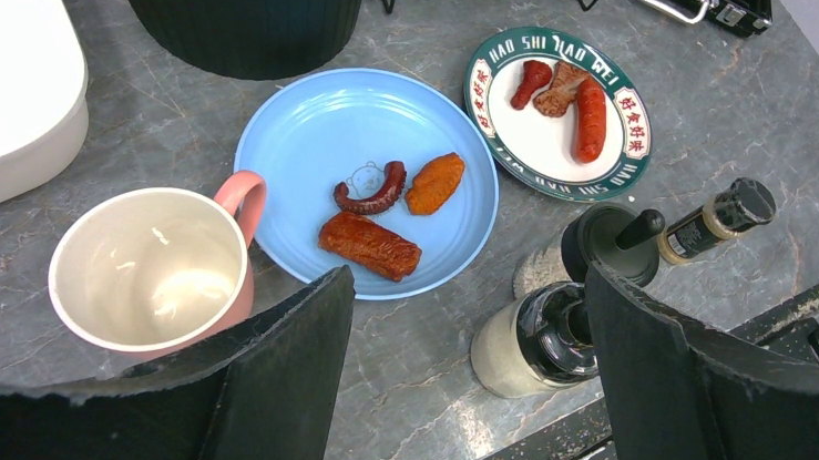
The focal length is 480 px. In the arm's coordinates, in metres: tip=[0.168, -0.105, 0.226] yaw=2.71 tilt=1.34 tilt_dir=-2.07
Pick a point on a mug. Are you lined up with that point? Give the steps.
Mug: at (150, 273)
Going straight down, the gripper lands at: (380, 373)
Error right in the image ≈ -0.145 m
Error up in the image ≈ 0.045 m
Image right, in the arm's axes = (cos(yaw), sin(yaw)) = (cos(2.71), sin(2.71)) = (-0.908, 0.418)
Image up, in the arm's axes = (-sin(yaw), cos(yaw)) = (-0.418, -0.908)
Move = error right * image right + error up * image up = -0.145 * (-0.908, 0.418) + 0.045 * (-0.418, -0.908) = (0.113, -0.101) m
Goal = tip + move = (0.168, -0.105) + (0.113, -0.101) = (0.281, -0.206) m
Length of the move = sqrt(0.113^2 + (-0.101)^2) = 0.152 m
Lined up (within 0.02 m)? 0.152 >= 0.02, so no
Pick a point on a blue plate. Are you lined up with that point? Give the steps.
Blue plate: at (349, 120)
Going straight down, the gripper lands at: (380, 373)
Error right in the image ≈ -0.044 m
Error up in the image ≈ 0.200 m
Image right, in the arm's axes = (cos(yaw), sin(yaw)) = (cos(2.71), sin(2.71)) = (-0.908, 0.418)
Image up, in the arm's axes = (-sin(yaw), cos(yaw)) = (-0.418, -0.908)
Move = error right * image right + error up * image up = -0.044 * (-0.908, 0.418) + 0.200 * (-0.418, -0.908) = (-0.044, -0.200) m
Goal = tip + move = (0.168, -0.105) + (-0.044, -0.200) = (0.124, -0.305) m
Length of the move = sqrt((-0.044)^2 + (-0.200)^2) = 0.205 m
Lined up (within 0.02 m)? 0.205 >= 0.02, so no
